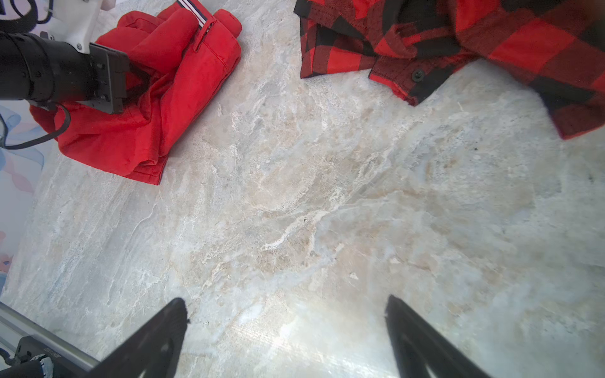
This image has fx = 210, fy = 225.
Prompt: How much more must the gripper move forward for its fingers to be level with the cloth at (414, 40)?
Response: 0.194 meters.

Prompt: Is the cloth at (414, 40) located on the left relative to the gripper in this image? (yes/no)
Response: No.

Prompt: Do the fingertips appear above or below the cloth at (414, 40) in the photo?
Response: Below.

